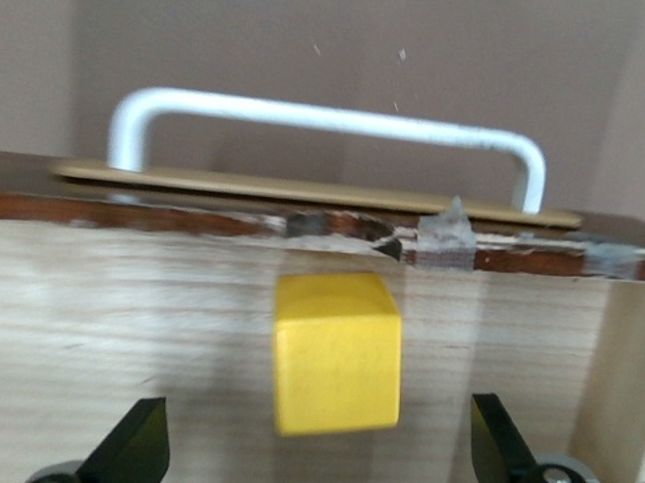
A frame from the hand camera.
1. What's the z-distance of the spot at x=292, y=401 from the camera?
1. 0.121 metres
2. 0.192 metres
2
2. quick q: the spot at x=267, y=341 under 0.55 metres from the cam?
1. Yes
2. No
1
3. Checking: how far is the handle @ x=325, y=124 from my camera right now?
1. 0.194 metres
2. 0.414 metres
1
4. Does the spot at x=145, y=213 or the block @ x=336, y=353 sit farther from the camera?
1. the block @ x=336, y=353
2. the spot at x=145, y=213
1
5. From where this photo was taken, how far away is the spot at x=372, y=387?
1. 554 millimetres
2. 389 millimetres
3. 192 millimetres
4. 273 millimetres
3
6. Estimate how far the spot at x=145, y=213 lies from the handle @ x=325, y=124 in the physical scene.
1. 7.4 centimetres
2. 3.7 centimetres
1
